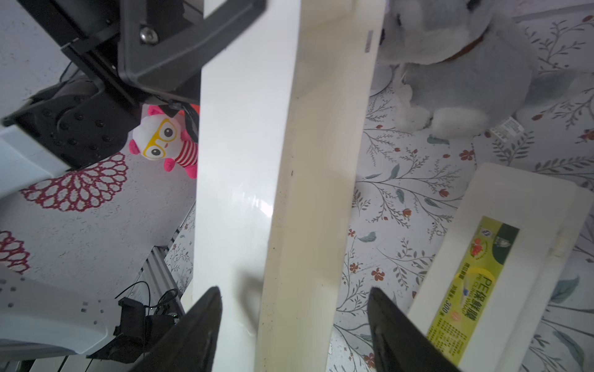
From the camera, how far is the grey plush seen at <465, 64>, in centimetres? It's roughly 23.2 cm from the lens.
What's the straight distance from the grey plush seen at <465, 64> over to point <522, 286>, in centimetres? The distance is about 22.9 cm.
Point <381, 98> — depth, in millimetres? It's roughly 417 mm from the lens.
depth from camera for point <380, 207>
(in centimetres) Roughly 33.1 cm.
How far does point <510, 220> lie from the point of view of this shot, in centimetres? 24.2 cm.
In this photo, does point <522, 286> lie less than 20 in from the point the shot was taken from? yep
